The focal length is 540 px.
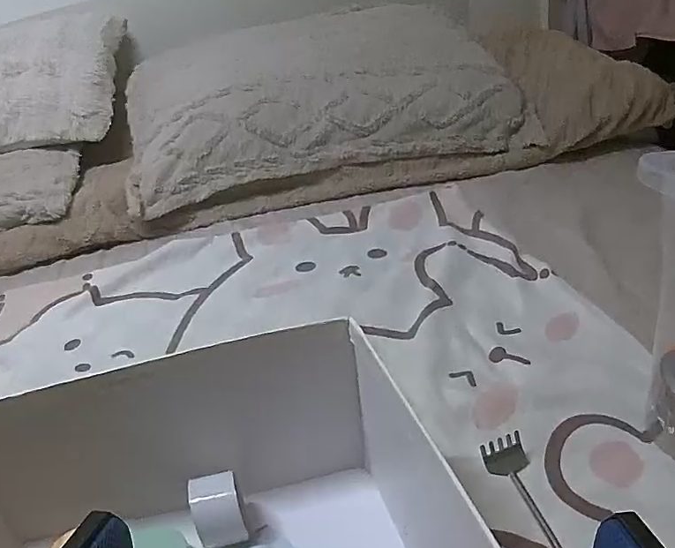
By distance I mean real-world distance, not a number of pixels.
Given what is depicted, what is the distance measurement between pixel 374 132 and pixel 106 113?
46.8 cm

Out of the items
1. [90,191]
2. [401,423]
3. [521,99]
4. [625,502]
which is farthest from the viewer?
[521,99]

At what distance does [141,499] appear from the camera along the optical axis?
1.017 ft

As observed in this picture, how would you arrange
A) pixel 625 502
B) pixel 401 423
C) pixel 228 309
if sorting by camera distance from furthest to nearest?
pixel 228 309
pixel 625 502
pixel 401 423

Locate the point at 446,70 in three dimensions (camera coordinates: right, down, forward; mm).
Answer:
(181, -359, 889)

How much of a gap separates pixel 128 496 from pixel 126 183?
0.581 m

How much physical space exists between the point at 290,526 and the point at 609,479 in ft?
0.688

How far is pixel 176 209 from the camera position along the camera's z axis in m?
0.799

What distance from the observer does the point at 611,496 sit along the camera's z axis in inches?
11.55

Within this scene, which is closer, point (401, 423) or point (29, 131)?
point (401, 423)

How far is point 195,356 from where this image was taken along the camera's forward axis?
0.948 feet

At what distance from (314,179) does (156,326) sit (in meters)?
0.373

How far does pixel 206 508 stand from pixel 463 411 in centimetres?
20.0

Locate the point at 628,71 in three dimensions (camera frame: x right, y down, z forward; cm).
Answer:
(56.9, -43.1, 93.2)

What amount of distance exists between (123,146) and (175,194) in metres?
0.259

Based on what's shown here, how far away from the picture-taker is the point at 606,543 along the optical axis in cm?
9.1

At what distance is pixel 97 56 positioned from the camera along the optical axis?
2.921ft

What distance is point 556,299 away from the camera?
1.635ft

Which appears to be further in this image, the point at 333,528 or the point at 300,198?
the point at 300,198

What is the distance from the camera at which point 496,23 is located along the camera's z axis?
124.5 centimetres

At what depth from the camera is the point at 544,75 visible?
0.962 meters

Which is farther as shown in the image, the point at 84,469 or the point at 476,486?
the point at 476,486

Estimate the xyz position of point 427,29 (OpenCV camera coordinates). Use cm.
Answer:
(16.4, -47.6, 96.6)
